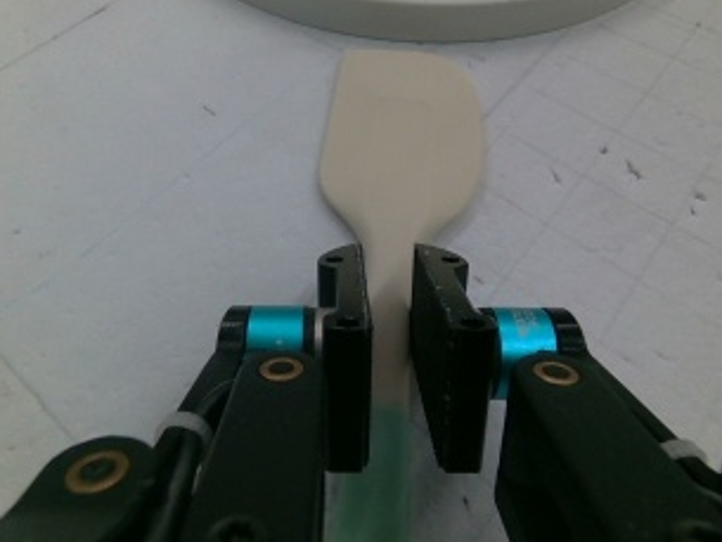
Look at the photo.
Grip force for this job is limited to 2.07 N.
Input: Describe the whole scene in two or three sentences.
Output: A black gripper with bright blue metal parts has its two jaws on either side of a spatula with a cream head and a green handle. The spatula is above a pale, scuffed surface. Part of a whitish object with a curved edge shows at the top of the view.
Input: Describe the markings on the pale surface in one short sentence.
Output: The surface has thin, faint lines crossing it, along with some small dark scuffs and specks.
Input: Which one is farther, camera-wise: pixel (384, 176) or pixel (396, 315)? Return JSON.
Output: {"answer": "pixel (384, 176)"}
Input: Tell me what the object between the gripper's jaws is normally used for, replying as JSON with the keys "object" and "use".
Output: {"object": "spatula", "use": "scraping, mixing and spreading food such as batter"}
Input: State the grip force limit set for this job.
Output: The grip force limit is 2.07 N.
